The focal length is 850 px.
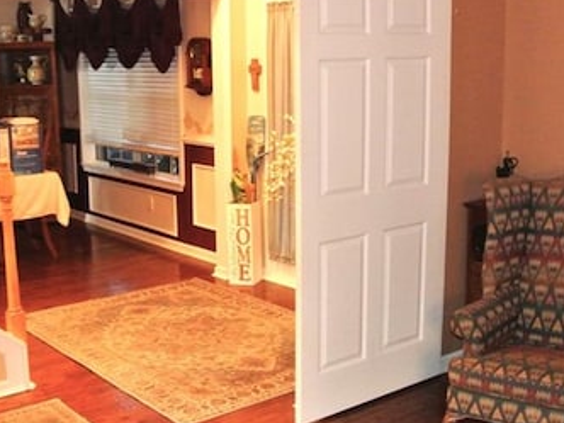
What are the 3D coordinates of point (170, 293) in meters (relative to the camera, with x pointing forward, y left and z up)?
(6.01, 0.79, -0.58)

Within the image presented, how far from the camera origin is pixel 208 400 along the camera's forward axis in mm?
4176

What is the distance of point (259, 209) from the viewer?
6.30 metres

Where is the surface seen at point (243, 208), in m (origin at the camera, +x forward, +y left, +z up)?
(6.22, 0.28, 0.02)

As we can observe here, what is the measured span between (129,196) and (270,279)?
2.01m

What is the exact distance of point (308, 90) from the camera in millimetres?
3565

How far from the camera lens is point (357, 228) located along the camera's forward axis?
3875mm

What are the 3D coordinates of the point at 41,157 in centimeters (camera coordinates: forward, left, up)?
(724, 208, 47)

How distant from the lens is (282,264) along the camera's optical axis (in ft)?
20.6

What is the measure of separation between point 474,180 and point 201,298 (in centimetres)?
221

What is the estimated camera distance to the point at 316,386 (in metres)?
3.86

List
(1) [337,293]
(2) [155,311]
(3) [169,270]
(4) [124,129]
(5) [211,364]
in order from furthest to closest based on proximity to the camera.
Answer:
(4) [124,129] → (3) [169,270] → (2) [155,311] → (5) [211,364] → (1) [337,293]

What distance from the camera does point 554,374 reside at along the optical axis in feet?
10.9

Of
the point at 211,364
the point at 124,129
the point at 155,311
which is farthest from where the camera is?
the point at 124,129

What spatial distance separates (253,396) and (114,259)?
3147 millimetres

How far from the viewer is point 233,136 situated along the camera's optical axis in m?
6.34

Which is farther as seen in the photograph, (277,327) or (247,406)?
(277,327)

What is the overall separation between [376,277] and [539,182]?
84cm

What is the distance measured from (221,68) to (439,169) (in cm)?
253

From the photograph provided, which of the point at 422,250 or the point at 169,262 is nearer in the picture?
the point at 422,250

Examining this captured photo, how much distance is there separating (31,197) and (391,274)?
3.71 m

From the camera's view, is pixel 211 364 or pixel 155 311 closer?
pixel 211 364

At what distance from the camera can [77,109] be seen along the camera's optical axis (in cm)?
835
